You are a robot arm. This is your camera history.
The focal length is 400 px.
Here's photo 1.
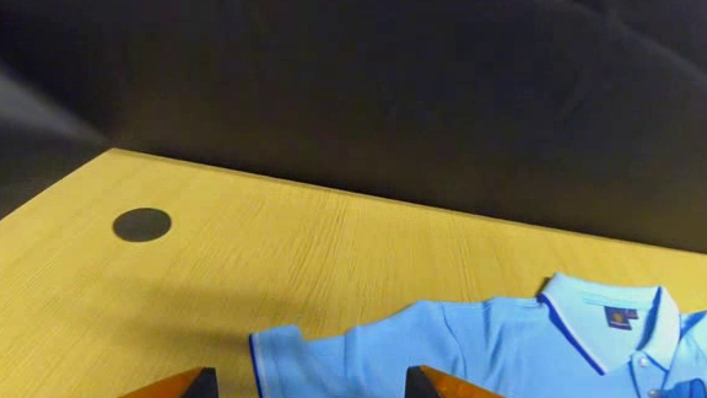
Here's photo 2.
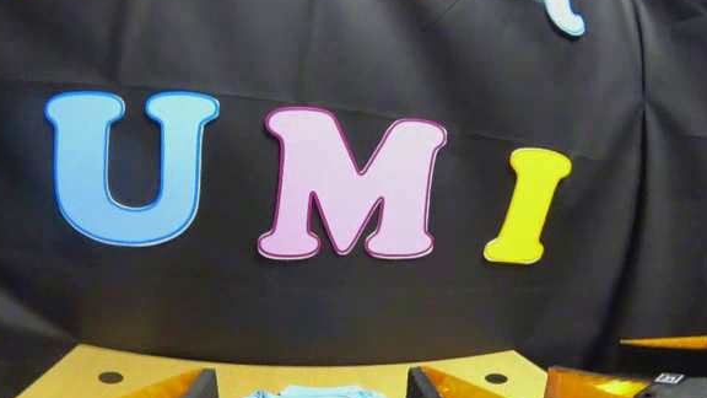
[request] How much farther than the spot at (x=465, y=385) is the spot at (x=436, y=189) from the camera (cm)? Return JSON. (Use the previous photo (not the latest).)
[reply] {"answer_cm": 24.8}
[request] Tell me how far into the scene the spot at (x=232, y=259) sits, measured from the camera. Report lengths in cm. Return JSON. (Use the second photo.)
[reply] {"answer_cm": 69.9}
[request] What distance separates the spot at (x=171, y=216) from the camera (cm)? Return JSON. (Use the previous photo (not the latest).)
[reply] {"answer_cm": 30.5}
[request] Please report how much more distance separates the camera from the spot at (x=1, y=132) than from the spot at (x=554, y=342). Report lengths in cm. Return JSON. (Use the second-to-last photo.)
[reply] {"answer_cm": 4.3}
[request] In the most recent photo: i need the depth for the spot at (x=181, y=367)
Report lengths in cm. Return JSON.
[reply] {"answer_cm": 72.6}
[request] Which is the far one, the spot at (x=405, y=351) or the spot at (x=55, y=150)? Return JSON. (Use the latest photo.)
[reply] {"answer": "spot at (x=405, y=351)"}
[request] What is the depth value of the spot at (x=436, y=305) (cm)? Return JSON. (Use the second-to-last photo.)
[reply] {"answer_cm": 28.1}
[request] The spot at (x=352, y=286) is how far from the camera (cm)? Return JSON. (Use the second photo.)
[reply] {"answer_cm": 76.0}
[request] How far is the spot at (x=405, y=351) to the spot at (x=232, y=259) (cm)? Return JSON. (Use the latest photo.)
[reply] {"answer_cm": 45.0}
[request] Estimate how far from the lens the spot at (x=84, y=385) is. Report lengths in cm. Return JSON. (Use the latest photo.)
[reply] {"answer_cm": 55.8}
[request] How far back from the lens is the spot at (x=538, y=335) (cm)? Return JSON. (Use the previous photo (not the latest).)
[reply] {"answer_cm": 26.5}
